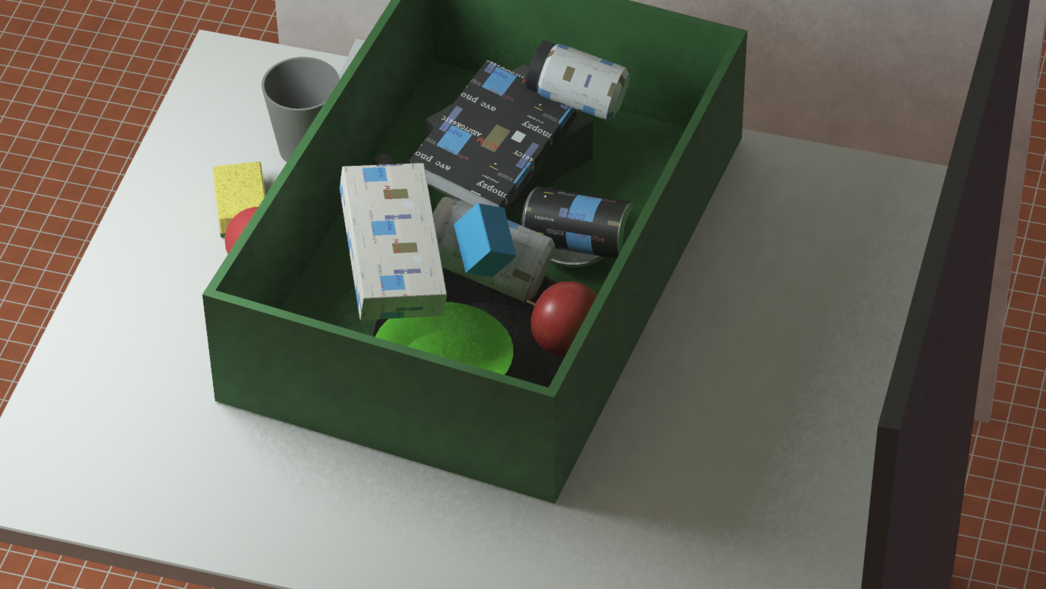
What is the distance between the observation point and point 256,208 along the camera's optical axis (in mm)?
3706

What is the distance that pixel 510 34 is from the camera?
3.89 meters

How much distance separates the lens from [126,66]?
5079 mm

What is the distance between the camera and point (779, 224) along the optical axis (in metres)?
3.78

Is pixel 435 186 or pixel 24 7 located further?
pixel 24 7

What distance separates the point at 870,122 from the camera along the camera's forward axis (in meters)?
4.21

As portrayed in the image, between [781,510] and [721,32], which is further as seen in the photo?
[721,32]

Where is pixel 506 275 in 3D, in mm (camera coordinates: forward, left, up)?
(3590, 18, 21)

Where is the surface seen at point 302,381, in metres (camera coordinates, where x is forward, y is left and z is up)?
(3.513, 0.235, -0.093)

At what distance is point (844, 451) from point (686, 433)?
0.17 metres

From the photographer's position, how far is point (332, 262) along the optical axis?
3736mm

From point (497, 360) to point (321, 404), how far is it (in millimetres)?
196

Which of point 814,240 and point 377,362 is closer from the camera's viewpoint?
point 377,362

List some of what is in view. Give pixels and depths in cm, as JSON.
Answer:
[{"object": "block", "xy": [485, 240], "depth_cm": 352.1}, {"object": "can", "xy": [580, 220], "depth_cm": 365.3}]

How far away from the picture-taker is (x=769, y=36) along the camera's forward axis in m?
4.16

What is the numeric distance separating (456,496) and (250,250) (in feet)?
1.14

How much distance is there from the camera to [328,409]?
3530 millimetres

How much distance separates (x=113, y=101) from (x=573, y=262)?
1.52m
